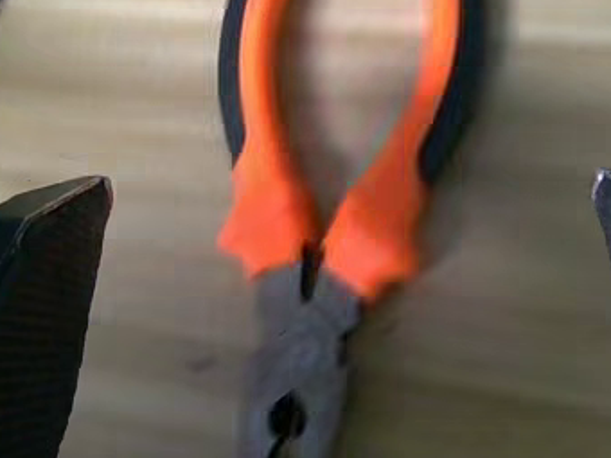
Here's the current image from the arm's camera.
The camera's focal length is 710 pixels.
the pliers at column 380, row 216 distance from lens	14.6 cm
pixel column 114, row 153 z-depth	17.3 cm
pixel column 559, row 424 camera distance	13.7 cm
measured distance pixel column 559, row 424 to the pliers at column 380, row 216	5.1 cm
